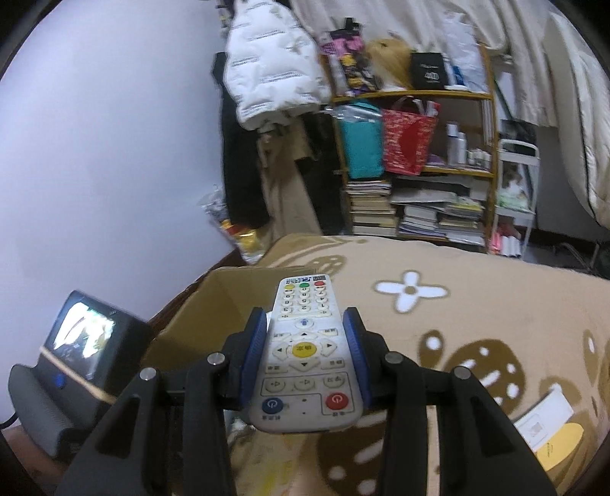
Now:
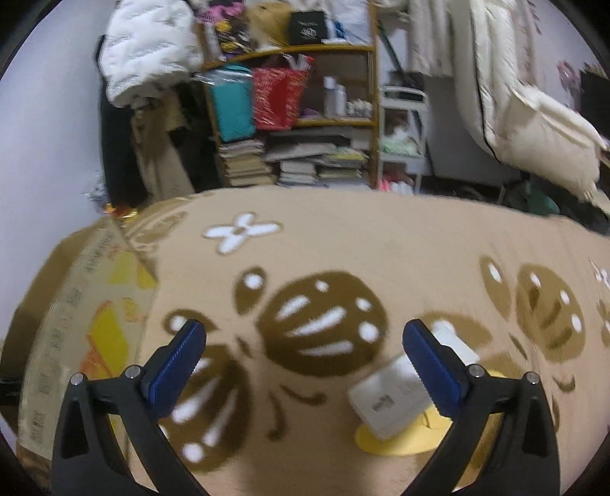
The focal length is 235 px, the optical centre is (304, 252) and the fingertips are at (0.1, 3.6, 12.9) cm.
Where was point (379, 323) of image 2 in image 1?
[519, 384]
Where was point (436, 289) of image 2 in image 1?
[554, 358]
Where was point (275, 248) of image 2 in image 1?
[446, 314]
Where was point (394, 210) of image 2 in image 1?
[526, 282]
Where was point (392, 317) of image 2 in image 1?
[528, 379]
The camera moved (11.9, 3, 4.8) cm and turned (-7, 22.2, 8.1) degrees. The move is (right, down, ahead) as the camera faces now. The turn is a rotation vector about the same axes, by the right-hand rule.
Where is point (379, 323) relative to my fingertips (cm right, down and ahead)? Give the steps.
Match in image 1: (519, 384)
Lens distortion: too large to triangulate
Depth by eye ≈ 20.2 cm
Right of the camera ≈ 6.9 cm
Down from the camera ≈ 6.6 cm
Offset = (right, down, depth) − fingertips = (6.9, 6.6, 20.2) − (0.1, 3.6, 12.9) = (6.8, 3.0, 7.3) cm
Would closing now pinch that exact spot? no
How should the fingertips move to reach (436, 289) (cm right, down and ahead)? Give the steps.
Match in image 1: (554, 358)
Lens distortion: too large to triangulate
Depth by eye ≈ 22.1 cm
Right of the camera ≈ 14.1 cm
Down from the camera ≈ 4.0 cm
Offset = (right, down, depth) − fingertips = (14.1, 4.0, 22.1) − (0.1, 3.6, 12.9) = (14.0, 0.4, 9.2) cm
Would closing now pinch that exact spot? no
